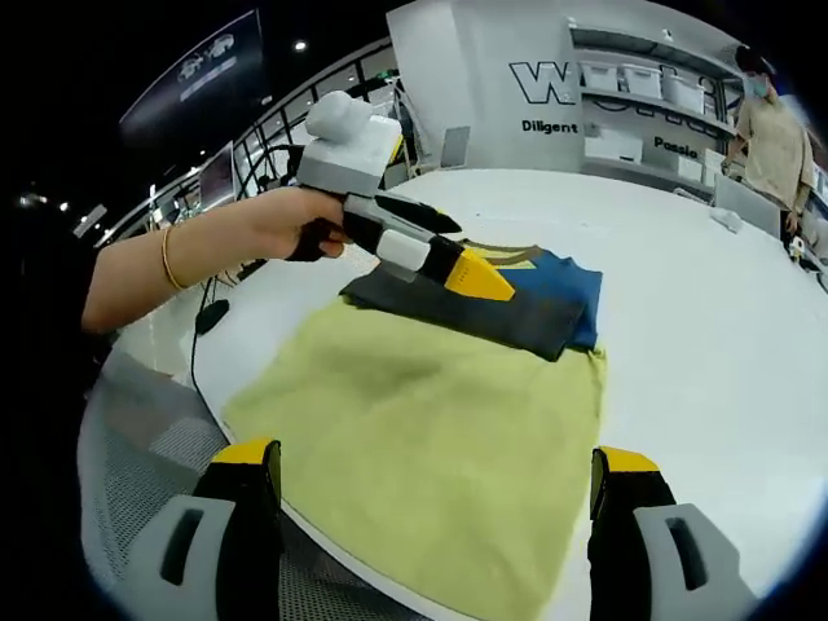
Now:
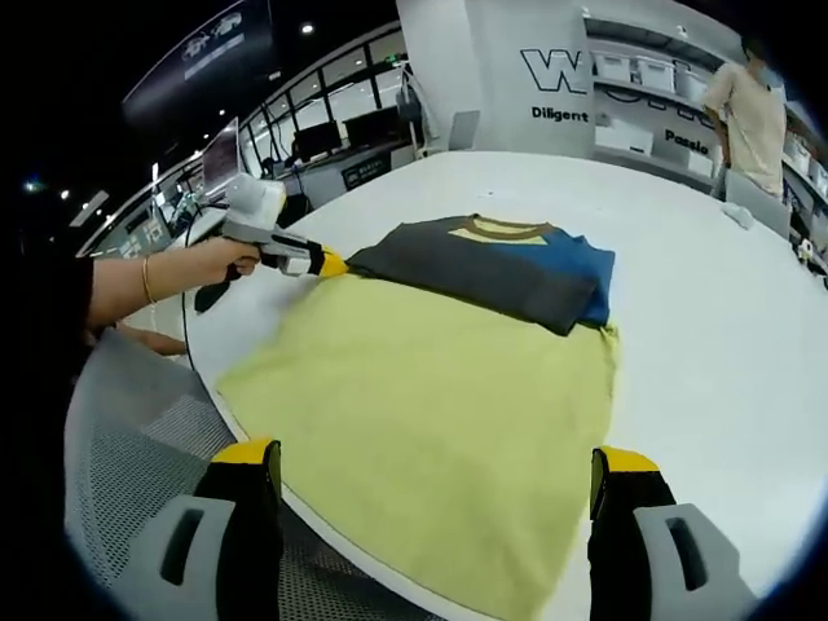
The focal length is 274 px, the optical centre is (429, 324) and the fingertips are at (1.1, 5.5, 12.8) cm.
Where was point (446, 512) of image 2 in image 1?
[443, 526]
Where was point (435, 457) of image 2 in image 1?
[431, 476]
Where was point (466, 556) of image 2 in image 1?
[463, 566]
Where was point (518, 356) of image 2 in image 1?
[507, 382]
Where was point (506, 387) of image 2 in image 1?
[497, 411]
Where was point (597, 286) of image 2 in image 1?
[584, 309]
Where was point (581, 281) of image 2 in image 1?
[569, 305]
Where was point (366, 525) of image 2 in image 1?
[367, 540]
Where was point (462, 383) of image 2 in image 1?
[455, 408]
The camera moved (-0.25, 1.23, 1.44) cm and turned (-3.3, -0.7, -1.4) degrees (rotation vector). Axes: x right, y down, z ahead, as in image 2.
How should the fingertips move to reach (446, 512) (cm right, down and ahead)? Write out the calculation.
Match in image 1: (443, 526)
Lens distortion: too large to triangulate
Depth ≈ 13.7 cm
Right of the camera ≈ 1.1 cm
Down from the camera ≈ 11.4 cm
Offset = (right, down, depth) − fingertips = (1.1, 11.4, 13.7) − (1.1, 5.5, 12.8) = (0.0, 5.9, 0.9) cm
Between the fingers? no
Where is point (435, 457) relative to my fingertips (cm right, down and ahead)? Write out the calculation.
Match in image 1: (431, 476)
Lens distortion: too large to triangulate
Depth ≈ 16.7 cm
Right of the camera ≈ 0.4 cm
Down from the camera ≈ 8.9 cm
Offset = (right, down, depth) − fingertips = (0.4, 8.9, 16.7) − (1.1, 5.5, 12.8) = (-0.7, 3.4, 3.9) cm
Between the fingers? no
